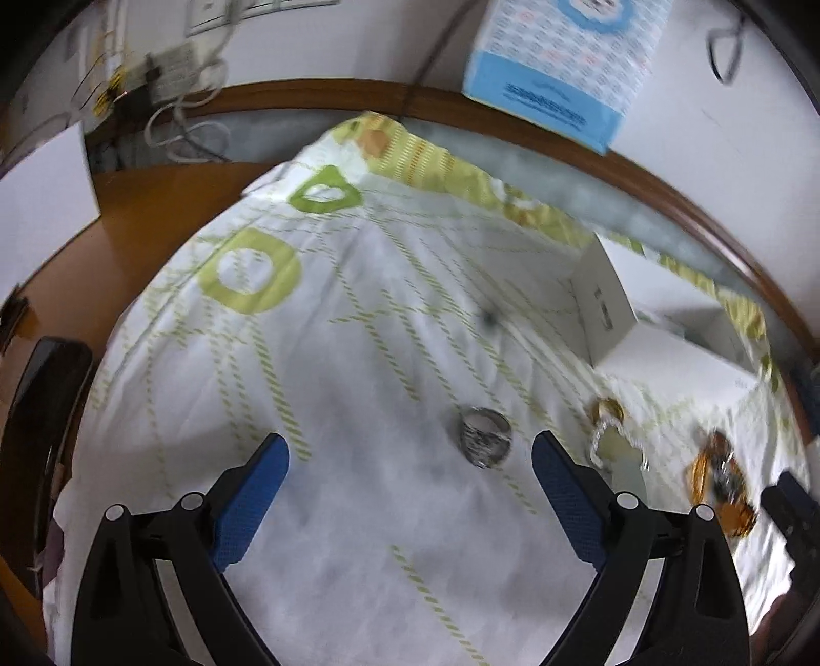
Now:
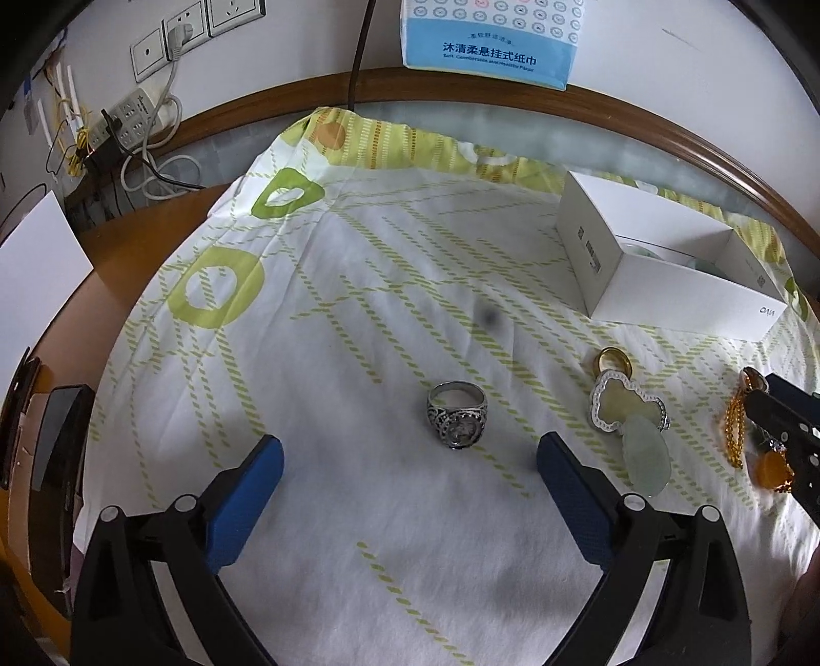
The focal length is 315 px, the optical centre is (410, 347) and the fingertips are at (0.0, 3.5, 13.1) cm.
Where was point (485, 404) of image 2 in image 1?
[510, 432]
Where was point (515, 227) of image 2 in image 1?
[536, 273]
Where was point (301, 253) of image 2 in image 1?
[341, 257]
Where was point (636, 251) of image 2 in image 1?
[638, 314]
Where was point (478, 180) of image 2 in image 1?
[506, 219]
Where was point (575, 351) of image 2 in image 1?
[580, 395]
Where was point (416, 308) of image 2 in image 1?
[450, 335]
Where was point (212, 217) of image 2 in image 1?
[251, 197]
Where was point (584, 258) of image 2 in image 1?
[596, 316]
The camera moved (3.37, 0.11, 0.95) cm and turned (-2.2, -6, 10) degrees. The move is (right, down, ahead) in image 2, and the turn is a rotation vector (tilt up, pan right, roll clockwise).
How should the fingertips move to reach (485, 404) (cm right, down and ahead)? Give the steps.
Same point in image 1: (510, 432)
Lens distortion: small
Without the rotation = (510, 432) rotated by (2.2, 6, -10) degrees = (559, 400)
Shift in x = 559 - 485 = 74 px
Pixels from centre = 559 - 410 = 149 px
Depth = (focal length * move right - pixels from centre * move ahead) / shift = (315 * 3.37 - 149 * 0.95) / 74 = (1061.55 - 141.55) / 74 = 920 / 74 = 12.4 cm
Right of the camera = (x - centre x) * depth / focal length = (485 - 410) * 12.4 / 315 = 3.0 cm
Down from the camera = (y - centre y) * depth / focal length = (404 - 347) * 12.4 / 315 = 2.2 cm
From the fingertips = (right, down, depth) - fingertips = (3.0, 2.2, 12.4) - (0.0, 3.5, 13.1) = (3.0, -1.3, -0.7) cm
Would the fingertips close on that exact spot? maybe
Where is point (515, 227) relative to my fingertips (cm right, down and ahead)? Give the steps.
Same point in image 1: (536, 273)
Lens distortion: small
Without the rotation = (536, 273) rotated by (2.2, 6, -10) degrees = (561, 231)
Shift in x = 561 - 515 = 46 px
Pixels from centre = 561 - 410 = 151 px
Depth = (focal length * move right - pixels from centre * move ahead) / shift = (315 * 3.37 - 151 * 0.95) / 46 = (1061.55 - 143.45) / 46 = 918.1 / 46 = 20.0 cm
Right of the camera ~ 7.3 cm
Down from the camera ~ -8.3 cm
From the fingertips = (right, down, depth) - fingertips = (7.3, -8.3, 20.0) - (0.0, 3.5, 13.1) = (7.3, -11.8, 6.9) cm
Would the fingertips close on that exact spot? no
